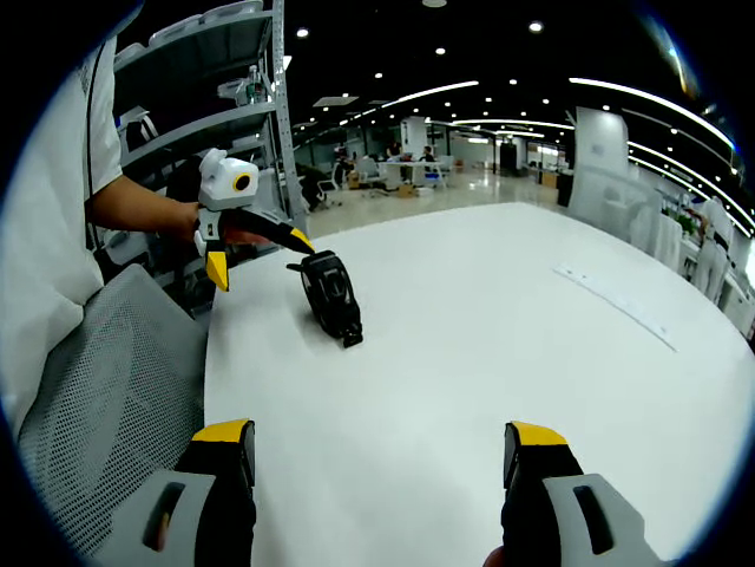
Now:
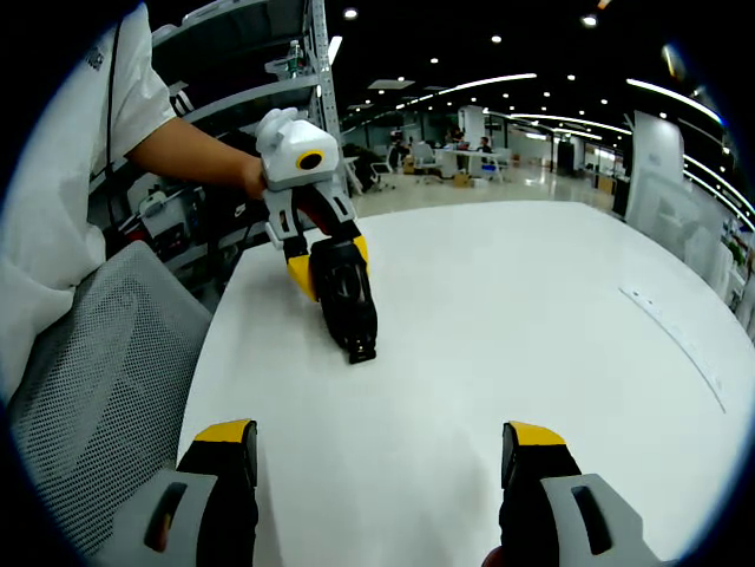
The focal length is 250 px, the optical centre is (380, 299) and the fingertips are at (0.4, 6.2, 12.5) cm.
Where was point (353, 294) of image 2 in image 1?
[343, 293]
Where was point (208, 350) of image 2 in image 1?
[211, 361]
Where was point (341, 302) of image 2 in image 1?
[333, 301]
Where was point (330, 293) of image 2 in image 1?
[324, 294]
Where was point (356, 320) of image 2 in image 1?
[342, 316]
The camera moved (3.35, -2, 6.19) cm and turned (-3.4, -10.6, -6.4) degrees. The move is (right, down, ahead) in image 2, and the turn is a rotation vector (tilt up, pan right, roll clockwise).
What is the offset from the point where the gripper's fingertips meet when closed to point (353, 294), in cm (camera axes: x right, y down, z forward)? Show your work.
Same point in image 1: (343, 293)
Lens distortion: small
Without the rotation = (343, 293) rotated by (3.4, 10.6, 6.4) degrees = (391, 277)
Disparity in x = 391 - 353 = 38 px
Pixels from centre = 391 - 380 = 11 px
Depth = (focal length × move right - pixels from centre × move ahead) / disparity = (250 × 3.35 - 11 × 6.19) / 38 = (837.5 - 68.09) / 38 = 769.41 / 38 = 20.2 cm
Right of the camera = (x - centre x) × depth / focal length = (353 - 380) × 20.2 / 250 = -2.2 cm
Down from the camera = (y - centre y) × depth / focal length = (294 - 299) × 20.2 / 250 = -0.4 cm
From the fingertips = (right, down, depth) - fingertips = (-2.2, -0.4, 20.2) - (0.4, 6.2, 12.5) = (-2.6, -6.6, 7.7) cm
Would closing now pinch that exact spot? no
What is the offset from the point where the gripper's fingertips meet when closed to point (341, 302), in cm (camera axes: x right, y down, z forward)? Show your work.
Same point in image 1: (333, 301)
Lens distortion: small
Without the rotation = (333, 301) rotated by (3.4, 10.6, 6.4) degrees = (381, 284)
Disparity in x = 381 - 341 = 40 px
Pixels from centre = 381 - 380 = 1 px
Depth = (focal length × move right - pixels from centre × move ahead) / disparity = (250 × 3.35 - 1 × 6.19) / 40 = (837.5 - 6.19) / 40 = 831.31 / 40 = 20.8 cm
Right of the camera = (x - centre x) × depth / focal length = (341 - 380) × 20.8 / 250 = -3.2 cm
Down from the camera = (y - centre y) × depth / focal length = (302 - 299) × 20.8 / 250 = 0.2 cm
From the fingertips = (right, down, depth) - fingertips = (-3.2, 0.2, 20.8) - (0.4, 6.2, 12.5) = (-3.6, -6.0, 8.3) cm
Would closing now pinch that exact spot? no
